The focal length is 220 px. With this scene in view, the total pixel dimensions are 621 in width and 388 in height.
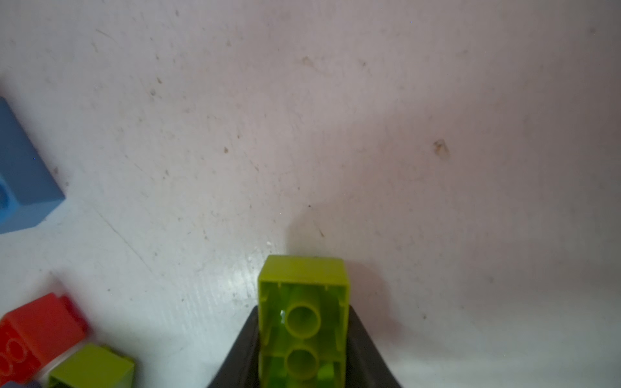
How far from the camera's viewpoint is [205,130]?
10.1 cm

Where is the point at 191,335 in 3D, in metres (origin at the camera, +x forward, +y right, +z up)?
(0.120, -0.059, -0.074)

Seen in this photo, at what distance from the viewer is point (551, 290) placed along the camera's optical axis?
0.285 feet

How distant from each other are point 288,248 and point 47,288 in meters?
0.155

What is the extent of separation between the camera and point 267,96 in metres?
0.094

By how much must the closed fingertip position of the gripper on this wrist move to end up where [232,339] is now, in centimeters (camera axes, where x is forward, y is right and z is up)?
(2.2, -3.5, -2.3)

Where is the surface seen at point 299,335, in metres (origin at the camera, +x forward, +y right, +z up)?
(0.074, 0.000, -0.046)

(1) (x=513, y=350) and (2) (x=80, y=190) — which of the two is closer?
(1) (x=513, y=350)

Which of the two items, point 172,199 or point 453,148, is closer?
point 453,148

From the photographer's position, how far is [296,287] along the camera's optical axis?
0.256 feet

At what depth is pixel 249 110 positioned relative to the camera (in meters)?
0.096

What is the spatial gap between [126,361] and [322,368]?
0.120 m

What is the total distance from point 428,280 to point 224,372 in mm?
85

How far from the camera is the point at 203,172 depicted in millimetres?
104

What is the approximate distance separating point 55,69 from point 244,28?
0.332 feet

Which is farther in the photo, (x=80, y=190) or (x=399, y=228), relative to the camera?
(x=80, y=190)

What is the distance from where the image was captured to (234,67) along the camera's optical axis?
0.095 m

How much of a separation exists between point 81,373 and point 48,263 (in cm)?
6.4

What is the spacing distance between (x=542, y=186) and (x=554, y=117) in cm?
2.3

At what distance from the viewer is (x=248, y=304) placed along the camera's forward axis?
0.112 metres

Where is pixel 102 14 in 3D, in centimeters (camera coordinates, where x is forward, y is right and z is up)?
(10.1, -9.1, 7.8)

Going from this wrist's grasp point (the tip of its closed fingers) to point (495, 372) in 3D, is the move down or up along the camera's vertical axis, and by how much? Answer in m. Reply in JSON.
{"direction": "down", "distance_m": 0.023}

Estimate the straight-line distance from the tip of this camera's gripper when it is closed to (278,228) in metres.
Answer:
0.037

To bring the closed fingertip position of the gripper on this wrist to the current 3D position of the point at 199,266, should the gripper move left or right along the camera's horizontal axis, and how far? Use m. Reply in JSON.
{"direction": "left", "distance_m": 0.050}

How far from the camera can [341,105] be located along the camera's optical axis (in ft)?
0.296
